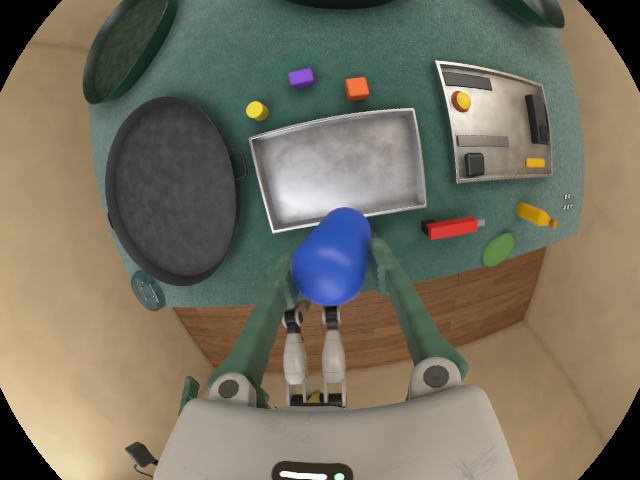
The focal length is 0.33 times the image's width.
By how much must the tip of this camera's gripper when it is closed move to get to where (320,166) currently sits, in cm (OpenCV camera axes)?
(-1.0, -21.2, 35.9)

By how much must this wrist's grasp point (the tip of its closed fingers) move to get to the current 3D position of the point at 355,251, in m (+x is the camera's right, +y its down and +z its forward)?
(0.012, -0.012, -0.038)

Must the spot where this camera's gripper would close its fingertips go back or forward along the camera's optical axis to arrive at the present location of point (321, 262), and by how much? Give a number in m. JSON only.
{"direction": "back", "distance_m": 0.044}

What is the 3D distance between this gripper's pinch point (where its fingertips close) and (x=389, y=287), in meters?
0.060

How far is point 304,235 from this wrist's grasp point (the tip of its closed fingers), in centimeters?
44.5

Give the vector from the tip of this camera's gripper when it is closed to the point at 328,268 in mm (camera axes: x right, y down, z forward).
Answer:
(-6, -2, -45)

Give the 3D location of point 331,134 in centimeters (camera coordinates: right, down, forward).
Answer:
(3.0, -27.2, 50.1)

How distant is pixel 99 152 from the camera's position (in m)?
0.523

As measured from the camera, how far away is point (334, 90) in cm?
45.9

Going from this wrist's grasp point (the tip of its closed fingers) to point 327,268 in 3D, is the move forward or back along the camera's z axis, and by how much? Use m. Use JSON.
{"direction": "back", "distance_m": 0.045}

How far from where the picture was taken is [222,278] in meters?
0.695

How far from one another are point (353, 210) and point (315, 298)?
0.102 meters

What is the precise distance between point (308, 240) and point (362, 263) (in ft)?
0.129

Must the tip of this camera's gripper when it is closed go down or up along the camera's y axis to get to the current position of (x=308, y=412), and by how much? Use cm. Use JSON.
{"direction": "down", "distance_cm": 2.9}

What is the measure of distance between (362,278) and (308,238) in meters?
0.047

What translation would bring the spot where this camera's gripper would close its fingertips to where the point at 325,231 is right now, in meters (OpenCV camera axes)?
(-0.008, -0.026, -0.025)

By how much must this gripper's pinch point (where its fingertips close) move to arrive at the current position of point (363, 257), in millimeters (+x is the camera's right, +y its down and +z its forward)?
(19, -8, -30)

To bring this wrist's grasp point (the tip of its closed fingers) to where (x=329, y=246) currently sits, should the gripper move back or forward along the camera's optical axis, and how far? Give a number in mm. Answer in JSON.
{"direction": "back", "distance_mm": 42}

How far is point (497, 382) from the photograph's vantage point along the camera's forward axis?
1189mm

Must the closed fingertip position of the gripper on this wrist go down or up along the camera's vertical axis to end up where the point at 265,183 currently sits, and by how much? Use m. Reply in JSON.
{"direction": "up", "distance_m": 0.170}
